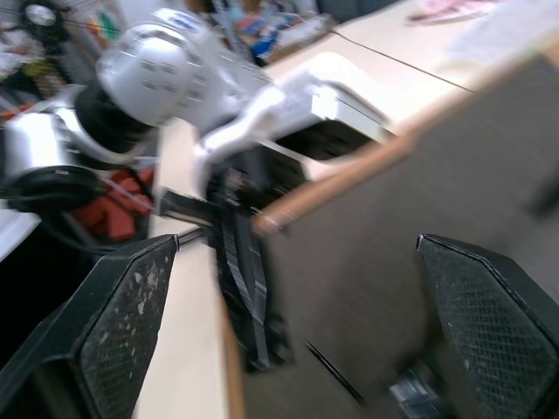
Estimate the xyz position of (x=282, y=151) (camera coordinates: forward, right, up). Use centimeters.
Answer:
(18.8, 0.4, 3.1)

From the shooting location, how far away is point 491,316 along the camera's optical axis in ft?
0.23

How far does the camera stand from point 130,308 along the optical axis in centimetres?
7.2

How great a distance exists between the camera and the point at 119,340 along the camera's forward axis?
66mm

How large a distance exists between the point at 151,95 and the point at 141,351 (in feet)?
0.59

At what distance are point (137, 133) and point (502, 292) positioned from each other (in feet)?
0.80

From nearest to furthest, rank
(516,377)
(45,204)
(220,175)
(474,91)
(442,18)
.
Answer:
(516,377)
(474,91)
(220,175)
(45,204)
(442,18)

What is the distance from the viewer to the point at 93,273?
7.1 centimetres

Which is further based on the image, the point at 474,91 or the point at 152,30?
the point at 152,30

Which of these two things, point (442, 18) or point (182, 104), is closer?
point (182, 104)

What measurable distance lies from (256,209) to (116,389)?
0.12m

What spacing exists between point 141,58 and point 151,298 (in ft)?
0.55

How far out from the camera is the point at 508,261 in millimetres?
72

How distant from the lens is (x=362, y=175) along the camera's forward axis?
0.15 metres

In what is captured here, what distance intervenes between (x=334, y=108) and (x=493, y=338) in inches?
4.55

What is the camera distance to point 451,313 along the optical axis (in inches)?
3.38

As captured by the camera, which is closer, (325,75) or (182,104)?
(325,75)

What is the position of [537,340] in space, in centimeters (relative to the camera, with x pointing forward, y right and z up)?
(5.8, 4.5, -2.2)

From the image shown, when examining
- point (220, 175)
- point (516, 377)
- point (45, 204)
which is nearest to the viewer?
point (516, 377)

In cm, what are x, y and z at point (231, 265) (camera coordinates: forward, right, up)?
(16.3, -2.1, -2.7)

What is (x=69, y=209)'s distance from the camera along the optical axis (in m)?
0.28

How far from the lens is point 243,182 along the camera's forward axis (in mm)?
178
